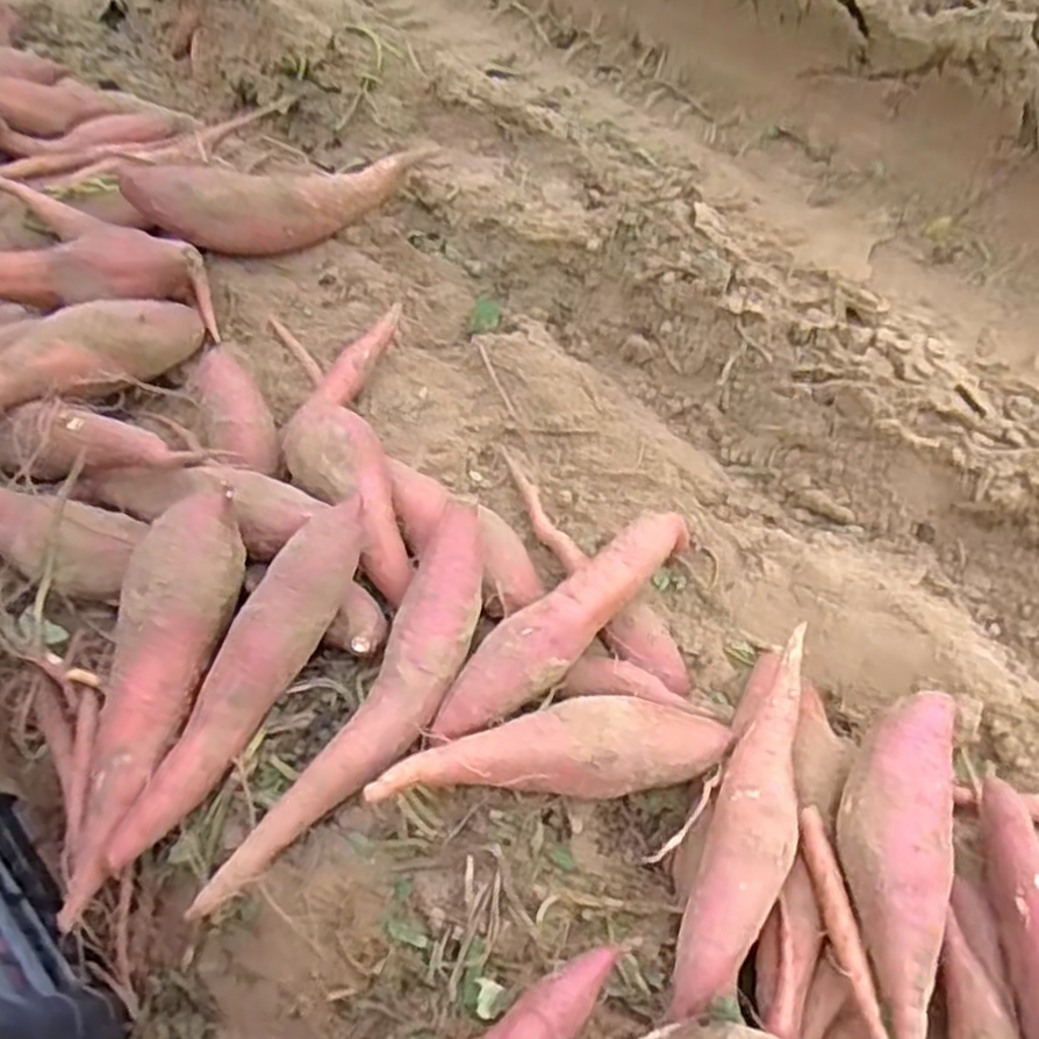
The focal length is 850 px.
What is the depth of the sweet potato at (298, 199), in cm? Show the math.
Edges: (120, 171), (435, 153)
True span ~ 30.0 cm
Apparent span = sqrt((435 - 120)**2 + (171 - 153)**2) = 316 px
Distance = focal length * true span / apparent span = 850 * 30.0 / 316 = 80.7 cm
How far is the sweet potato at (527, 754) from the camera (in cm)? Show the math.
Edges: (395, 764), (721, 759)
True span ~ 18.9 cm
Apparent span = sqrt((721 - 395)**2 + (764 - 759)**2) = 326 px
Distance = focal length * true span / apparent span = 850 * 18.9 / 326 = 49.3 cm
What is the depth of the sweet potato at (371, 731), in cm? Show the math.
Edges: (471, 505), (208, 913)
True span ~ 28.7 cm
Apparent span = sqrt((471 - 208)**2 + (913 - 505)**2) = 485 px
Distance = focal length * true span / apparent span = 850 * 28.7 / 485 = 50.3 cm
